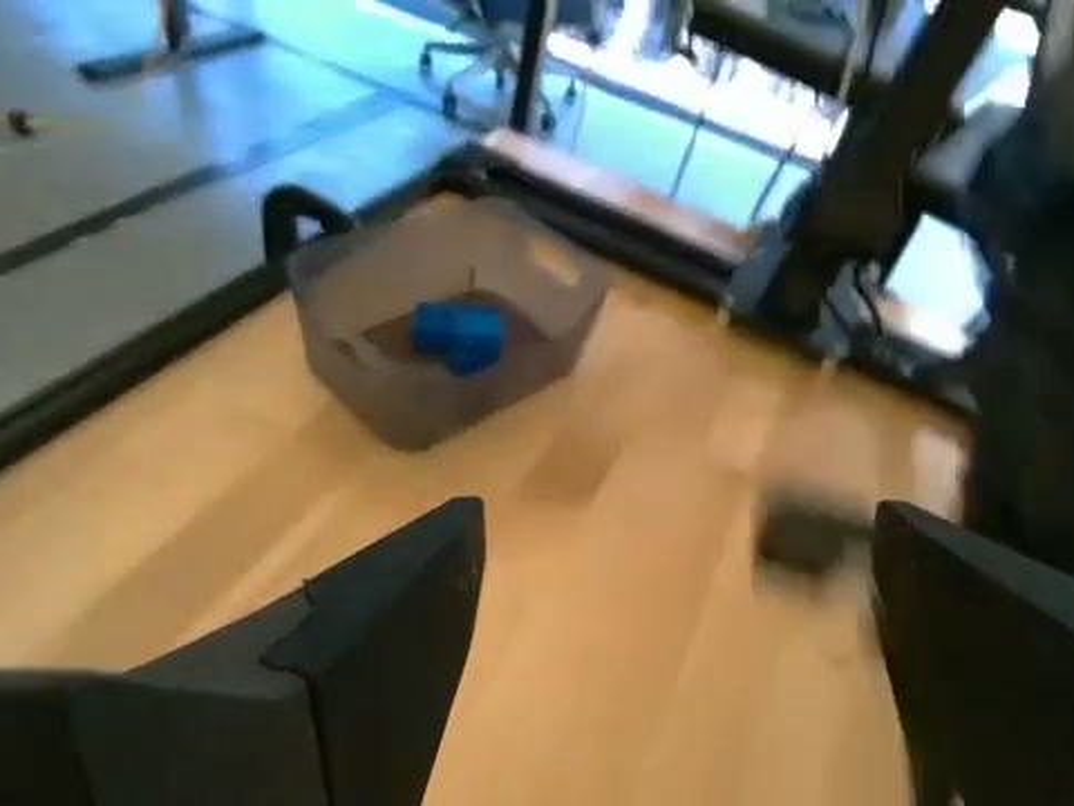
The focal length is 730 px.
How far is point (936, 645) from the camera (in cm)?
8.8
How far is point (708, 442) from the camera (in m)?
0.582
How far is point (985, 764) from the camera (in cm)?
7.9
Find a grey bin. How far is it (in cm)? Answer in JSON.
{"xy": [464, 245], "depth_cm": 61.3}
